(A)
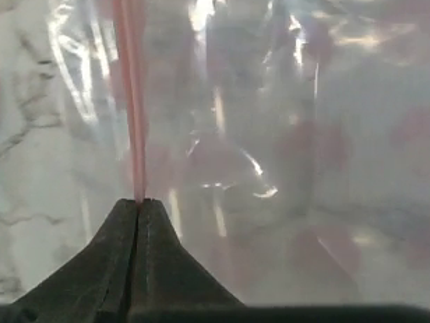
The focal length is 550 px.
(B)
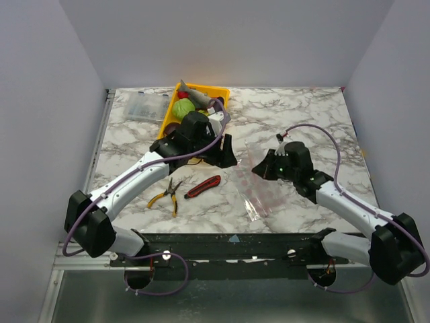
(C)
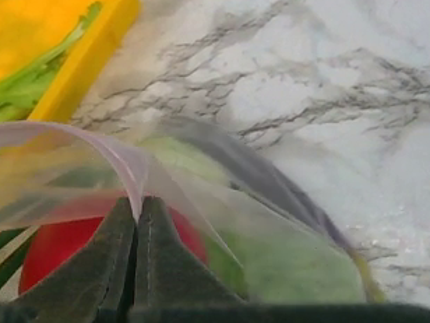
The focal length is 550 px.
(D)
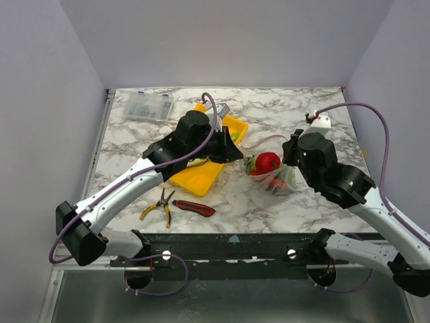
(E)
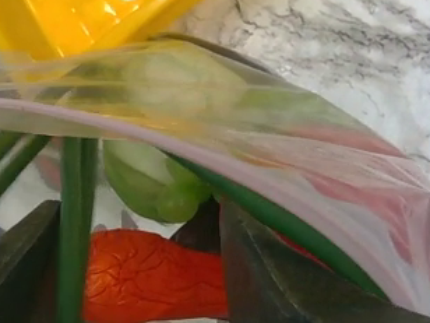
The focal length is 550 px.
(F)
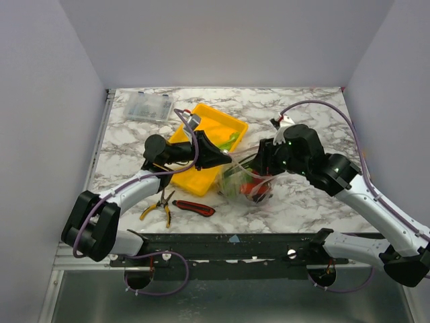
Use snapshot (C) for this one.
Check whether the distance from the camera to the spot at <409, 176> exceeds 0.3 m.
Yep.
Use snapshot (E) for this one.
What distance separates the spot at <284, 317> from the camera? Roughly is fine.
Roughly 0.08 m.
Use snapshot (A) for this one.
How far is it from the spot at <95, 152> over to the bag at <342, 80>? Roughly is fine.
Roughly 0.12 m.
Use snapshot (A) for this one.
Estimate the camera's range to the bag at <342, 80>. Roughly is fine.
Roughly 0.21 m.
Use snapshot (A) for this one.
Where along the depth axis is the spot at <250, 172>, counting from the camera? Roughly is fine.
Roughly 0.23 m.
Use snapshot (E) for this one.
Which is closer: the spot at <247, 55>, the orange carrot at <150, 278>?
The orange carrot at <150, 278>.
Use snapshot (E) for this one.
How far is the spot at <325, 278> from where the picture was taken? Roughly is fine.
Roughly 0.09 m.
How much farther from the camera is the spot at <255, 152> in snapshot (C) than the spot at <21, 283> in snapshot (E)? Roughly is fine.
0.35 m.
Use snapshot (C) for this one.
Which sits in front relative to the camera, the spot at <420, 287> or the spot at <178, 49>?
The spot at <420, 287>.
